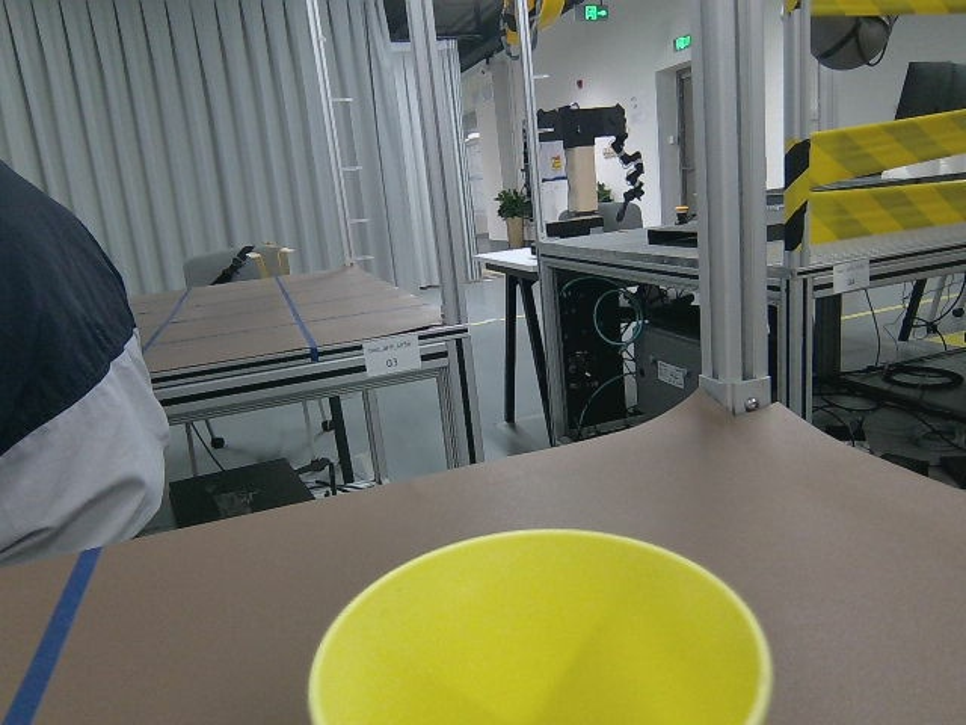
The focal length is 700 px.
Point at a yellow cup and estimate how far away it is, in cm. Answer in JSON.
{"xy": [521, 627], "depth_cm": 16.6}
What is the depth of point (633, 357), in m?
2.39
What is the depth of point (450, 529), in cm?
35.8
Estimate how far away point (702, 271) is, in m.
0.45
